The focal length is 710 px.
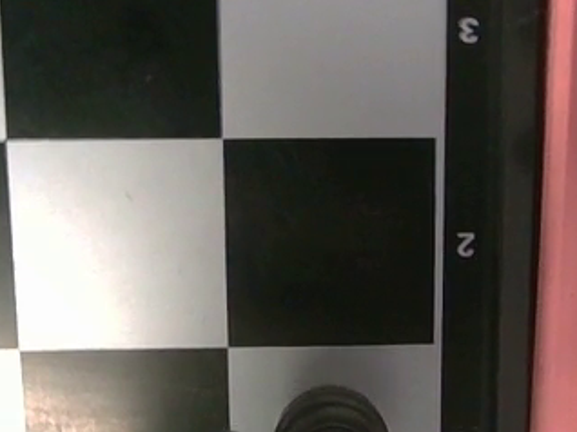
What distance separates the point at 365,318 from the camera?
10.8 centimetres

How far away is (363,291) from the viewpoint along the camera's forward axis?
108 millimetres

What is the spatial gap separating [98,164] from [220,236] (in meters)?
0.02

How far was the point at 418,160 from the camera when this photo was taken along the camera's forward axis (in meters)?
0.10

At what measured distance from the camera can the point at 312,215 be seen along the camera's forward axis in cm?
10.7

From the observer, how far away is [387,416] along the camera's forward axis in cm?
11.0

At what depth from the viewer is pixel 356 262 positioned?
107 millimetres

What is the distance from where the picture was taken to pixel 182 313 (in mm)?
109

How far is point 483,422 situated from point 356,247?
0.03m

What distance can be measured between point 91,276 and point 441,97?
2.31 inches

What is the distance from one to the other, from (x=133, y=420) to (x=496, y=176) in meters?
0.07

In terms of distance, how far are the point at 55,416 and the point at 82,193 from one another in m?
0.04

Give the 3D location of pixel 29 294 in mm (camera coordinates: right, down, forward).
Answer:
(-39, 12, 109)

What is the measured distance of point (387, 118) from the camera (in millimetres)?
105

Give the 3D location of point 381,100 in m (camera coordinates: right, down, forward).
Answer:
(0.014, -0.017, 0.104)

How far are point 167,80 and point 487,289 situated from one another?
0.06 meters

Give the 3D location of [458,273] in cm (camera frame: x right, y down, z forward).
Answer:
(2.6, 0.9, 10.7)

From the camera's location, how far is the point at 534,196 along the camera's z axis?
0.11 m
